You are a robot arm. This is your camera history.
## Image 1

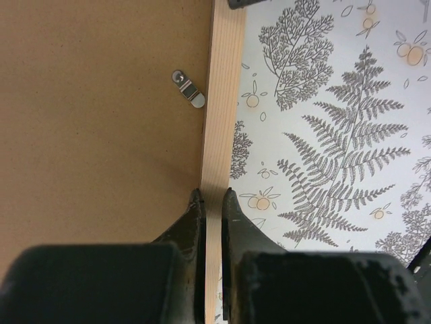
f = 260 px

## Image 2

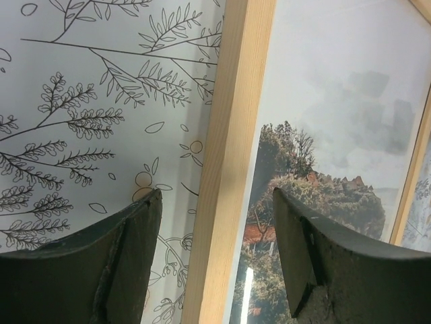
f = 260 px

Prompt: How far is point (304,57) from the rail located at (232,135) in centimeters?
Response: 9.3 cm

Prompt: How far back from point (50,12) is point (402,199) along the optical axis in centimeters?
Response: 24.6 cm

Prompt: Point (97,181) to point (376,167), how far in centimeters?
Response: 28.9 cm

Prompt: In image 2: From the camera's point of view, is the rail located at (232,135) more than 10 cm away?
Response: yes

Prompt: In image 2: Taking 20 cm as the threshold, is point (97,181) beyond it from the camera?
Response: no

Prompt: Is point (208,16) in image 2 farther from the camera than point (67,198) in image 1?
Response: no

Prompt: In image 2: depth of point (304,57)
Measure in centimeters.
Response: 19.7 cm

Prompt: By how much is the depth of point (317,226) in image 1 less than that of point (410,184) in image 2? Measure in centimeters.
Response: 13.8 cm

